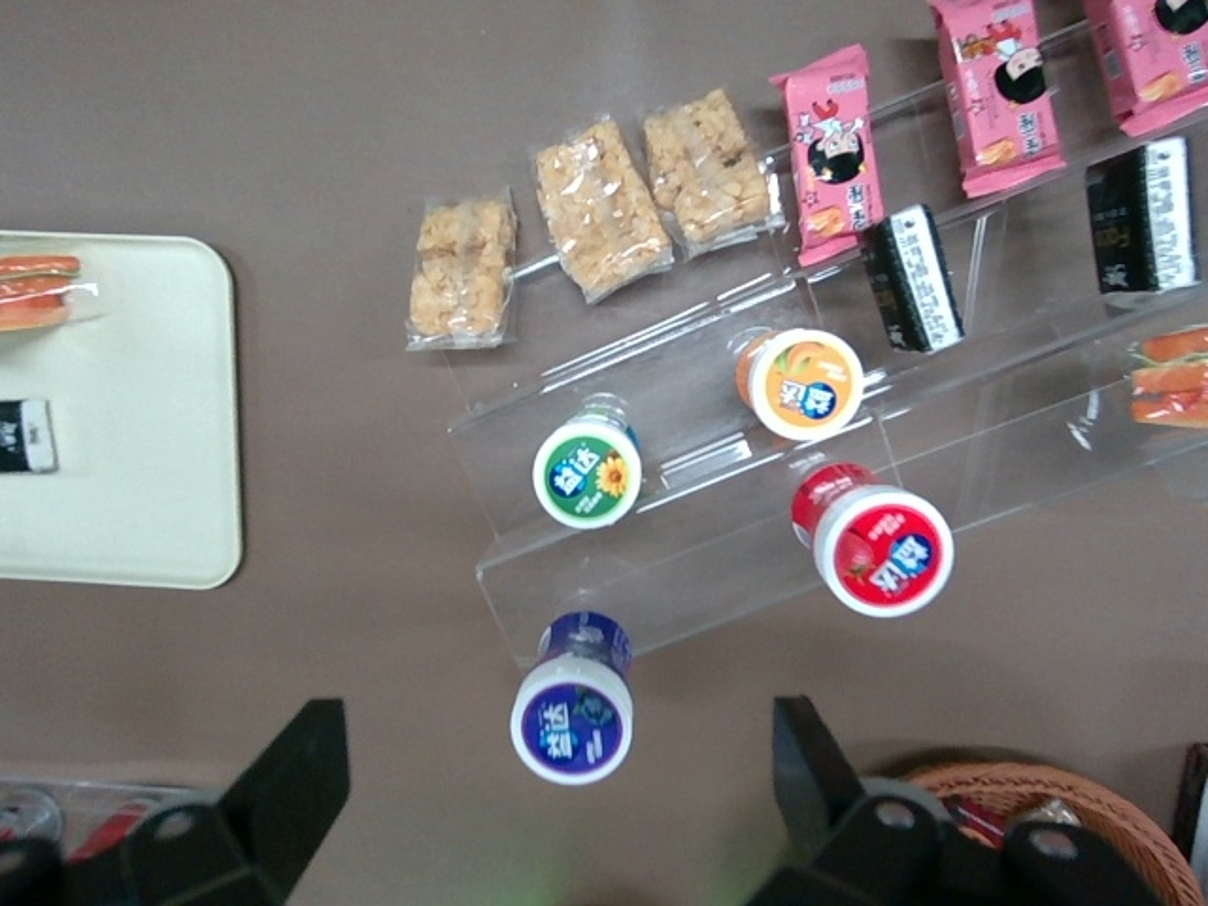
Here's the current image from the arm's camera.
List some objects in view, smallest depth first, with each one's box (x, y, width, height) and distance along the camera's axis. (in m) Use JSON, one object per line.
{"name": "black and white package", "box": [1087, 136, 112, 158], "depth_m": 0.362}
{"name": "black and white package", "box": [863, 204, 102, 149], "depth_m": 0.370}
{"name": "pink snack package", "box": [1083, 0, 125, 136], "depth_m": 0.419}
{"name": "pink snack package", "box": [929, 0, 136, 198], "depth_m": 0.426}
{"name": "pink snack package", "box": [770, 45, 113, 221], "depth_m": 0.431}
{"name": "brown wicker basket", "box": [908, 763, 296, 143], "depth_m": 0.520}
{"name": "black and white package", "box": [0, 400, 57, 74], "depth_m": 0.533}
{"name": "white tray", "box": [0, 232, 242, 357], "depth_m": 0.561}

